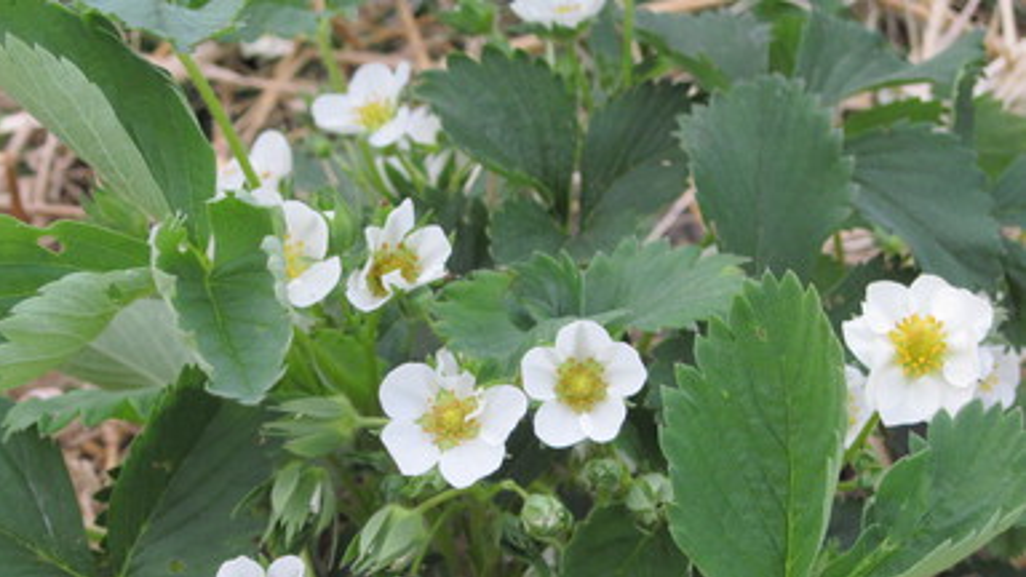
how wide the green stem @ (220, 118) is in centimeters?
0.3 cm
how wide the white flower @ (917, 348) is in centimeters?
3.1 cm
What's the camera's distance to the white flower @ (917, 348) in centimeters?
44.0 cm
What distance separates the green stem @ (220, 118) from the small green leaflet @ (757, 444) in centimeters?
13.4 cm
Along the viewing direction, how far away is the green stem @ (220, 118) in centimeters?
46.7 cm
